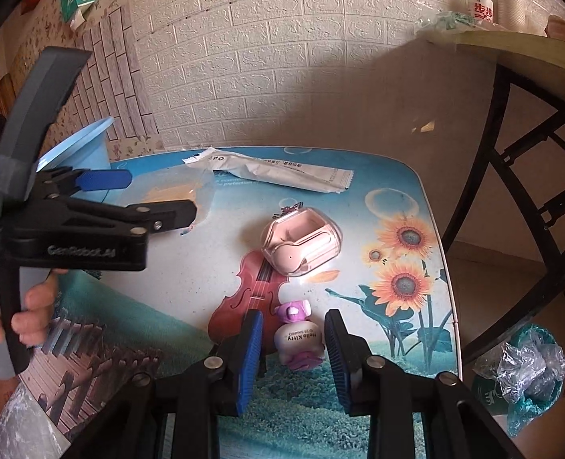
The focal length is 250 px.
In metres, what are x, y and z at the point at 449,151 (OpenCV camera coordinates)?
(0.466, -0.232, 0.554)

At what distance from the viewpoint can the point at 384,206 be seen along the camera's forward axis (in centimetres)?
19.7

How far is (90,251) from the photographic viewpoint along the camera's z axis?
8.9cm

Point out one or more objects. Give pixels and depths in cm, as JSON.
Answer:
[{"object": "table", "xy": [402, 437], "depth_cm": 3.4}, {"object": "case", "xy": [299, 243], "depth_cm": 13.7}, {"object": "bottle", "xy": [297, 339], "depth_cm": 10.2}]

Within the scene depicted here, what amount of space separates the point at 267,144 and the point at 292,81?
225 millimetres

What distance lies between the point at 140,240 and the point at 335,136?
2.170 ft

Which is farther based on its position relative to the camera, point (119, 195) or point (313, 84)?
point (313, 84)

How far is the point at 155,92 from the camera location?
696 mm

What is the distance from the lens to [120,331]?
0.416 feet

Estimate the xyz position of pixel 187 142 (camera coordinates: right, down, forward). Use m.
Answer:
(-0.351, -0.327, 0.825)

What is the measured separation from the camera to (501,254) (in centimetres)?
67.9

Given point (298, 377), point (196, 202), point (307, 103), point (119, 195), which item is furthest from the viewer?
point (307, 103)

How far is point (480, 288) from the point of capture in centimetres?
67.3

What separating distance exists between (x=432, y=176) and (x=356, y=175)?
1.798 ft

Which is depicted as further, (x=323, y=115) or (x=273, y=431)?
(x=323, y=115)

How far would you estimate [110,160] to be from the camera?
3.324 ft

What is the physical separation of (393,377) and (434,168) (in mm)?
726

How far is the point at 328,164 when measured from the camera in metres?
0.26
